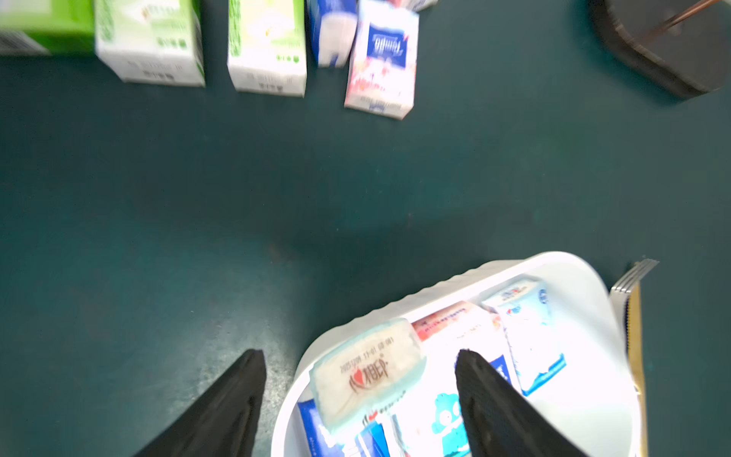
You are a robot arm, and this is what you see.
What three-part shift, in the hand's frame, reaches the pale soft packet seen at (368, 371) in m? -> Right by 0.003 m, down by 0.030 m and forward by 0.019 m
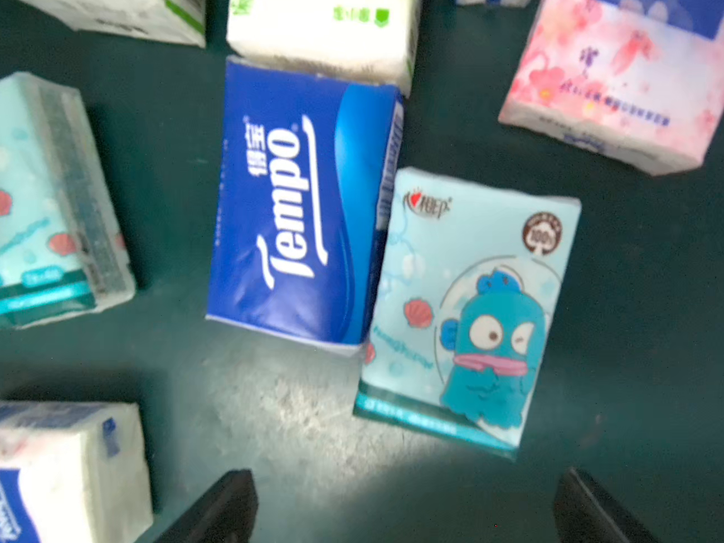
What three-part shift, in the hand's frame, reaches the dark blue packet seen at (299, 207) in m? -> Left by 0.031 m, up by 0.059 m and forward by 0.045 m
